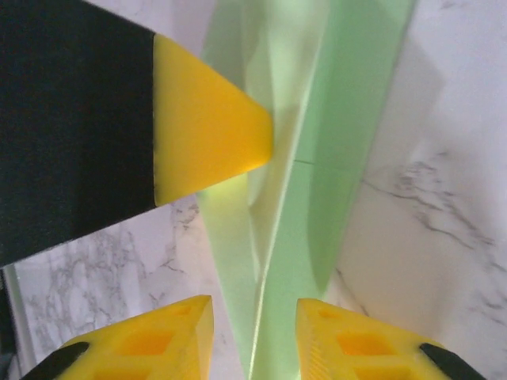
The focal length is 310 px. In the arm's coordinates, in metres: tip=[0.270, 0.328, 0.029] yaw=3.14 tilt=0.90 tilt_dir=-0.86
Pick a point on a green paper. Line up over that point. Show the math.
Green paper: pixel (277, 223)
Spot straight below the gripper: (287, 306)
Offset right in the image: about -0.002 m
Offset up in the image: about 0.028 m
Image right, in the arm's axes = (cos(yaw), sin(yaw)) = (cos(3.14), sin(3.14)) = (-1.000, 0.002)
Image up, in the arm's axes = (-sin(yaw), cos(yaw)) = (-0.002, -1.000)
Move = offset right * image right + offset up * image up = -0.002 * (-1.000, 0.002) + 0.028 * (-0.002, -1.000) = (0.002, -0.028) m
Target = tip + move = (0.270, 0.328) + (0.002, -0.028) = (0.272, 0.300) m
Distance to move = sqrt(0.002^2 + (-0.028)^2) = 0.028 m
Lined up before moving (within 0.02 m)? 0.028 >= 0.02, so no
